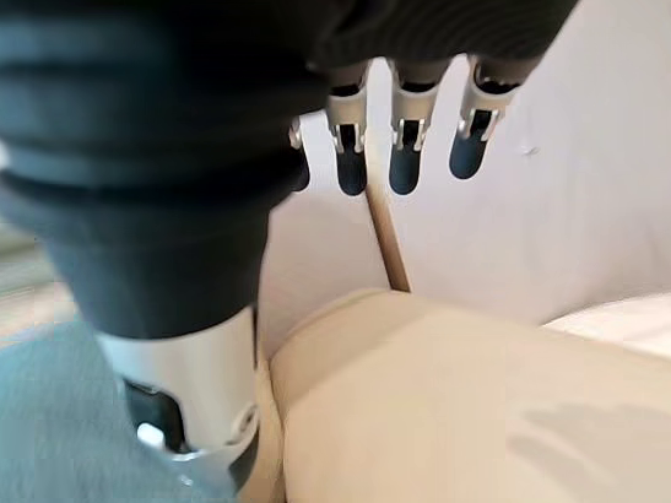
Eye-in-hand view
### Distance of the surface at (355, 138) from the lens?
Around 16.2 cm.

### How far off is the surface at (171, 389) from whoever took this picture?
Looks like 6.1 cm.

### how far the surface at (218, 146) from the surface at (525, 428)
Estimated: 20.3 cm.

